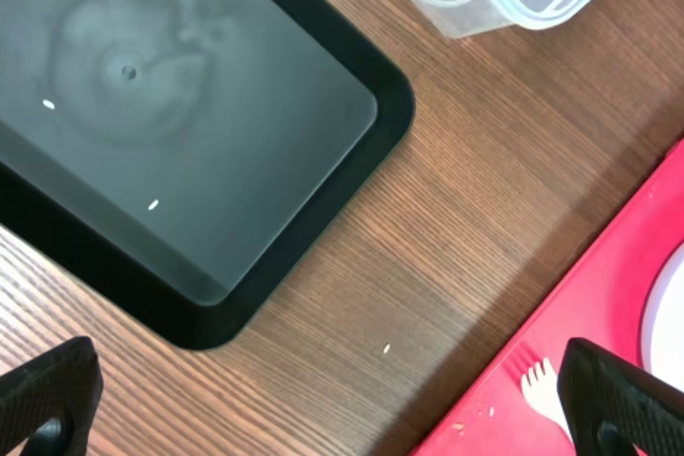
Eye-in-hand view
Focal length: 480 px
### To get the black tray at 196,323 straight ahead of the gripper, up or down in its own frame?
For pointing at the black tray at 196,323, the required vertical shift in gripper coordinates is down.

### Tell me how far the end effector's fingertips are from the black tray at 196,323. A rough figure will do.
The black tray at 196,323 lies roughly 203 millimetres from the fingertips.

